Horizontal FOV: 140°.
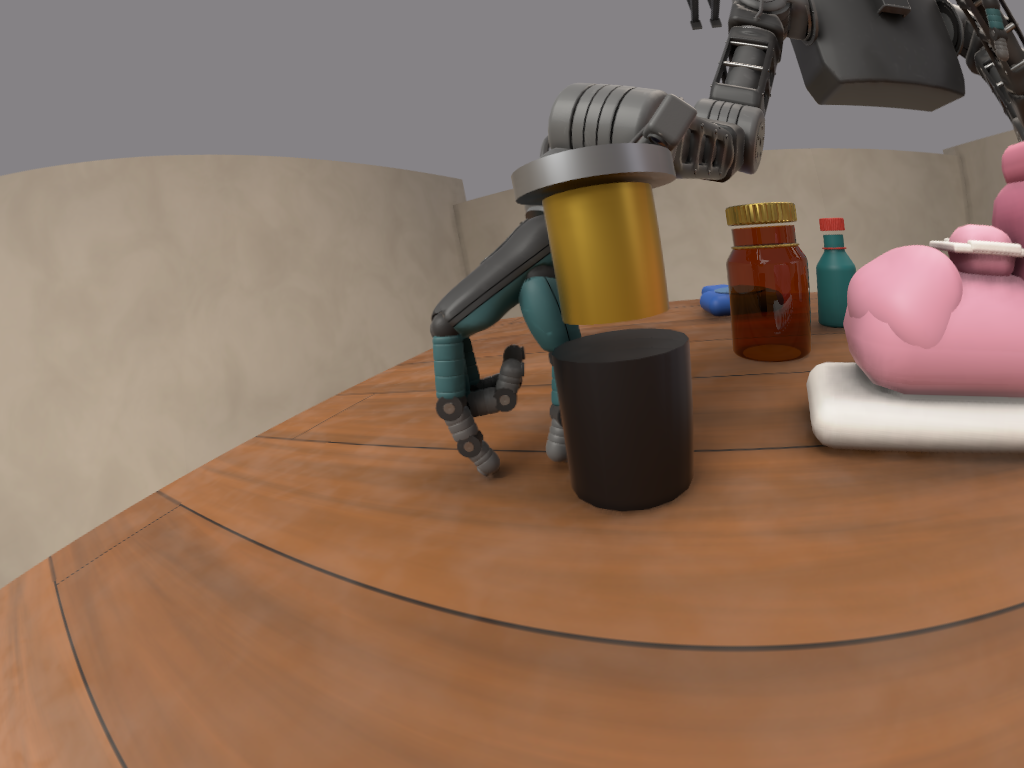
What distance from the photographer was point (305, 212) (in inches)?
88.33

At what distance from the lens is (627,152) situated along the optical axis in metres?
0.140

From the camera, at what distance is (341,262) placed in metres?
2.543

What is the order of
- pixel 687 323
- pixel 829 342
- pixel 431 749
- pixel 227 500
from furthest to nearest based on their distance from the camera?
pixel 687 323 > pixel 829 342 > pixel 227 500 > pixel 431 749

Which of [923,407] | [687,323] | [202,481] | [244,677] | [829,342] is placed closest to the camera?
[244,677]

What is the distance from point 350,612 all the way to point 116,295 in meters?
2.037

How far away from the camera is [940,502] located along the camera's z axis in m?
0.117

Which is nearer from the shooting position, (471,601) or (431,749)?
(431,749)

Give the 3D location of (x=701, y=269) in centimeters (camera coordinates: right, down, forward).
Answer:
(156.2, -94.4, 313.6)

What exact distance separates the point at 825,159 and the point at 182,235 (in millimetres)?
4358

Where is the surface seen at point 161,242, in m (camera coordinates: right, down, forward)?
(-1.654, -0.668, 1.416)

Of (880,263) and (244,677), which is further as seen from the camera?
(880,263)

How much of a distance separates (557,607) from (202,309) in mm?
2208

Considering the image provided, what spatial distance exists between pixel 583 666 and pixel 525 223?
0.722ft

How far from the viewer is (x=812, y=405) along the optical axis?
0.203 meters

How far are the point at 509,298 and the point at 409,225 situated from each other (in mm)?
3339

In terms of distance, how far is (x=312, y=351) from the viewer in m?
2.326

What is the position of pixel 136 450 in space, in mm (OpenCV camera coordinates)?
(-1654, 293, 1311)

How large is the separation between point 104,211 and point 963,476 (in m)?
2.404

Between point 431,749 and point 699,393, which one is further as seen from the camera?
point 699,393

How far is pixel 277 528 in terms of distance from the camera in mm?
223

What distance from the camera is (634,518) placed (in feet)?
0.604

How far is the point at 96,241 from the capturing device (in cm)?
110.2
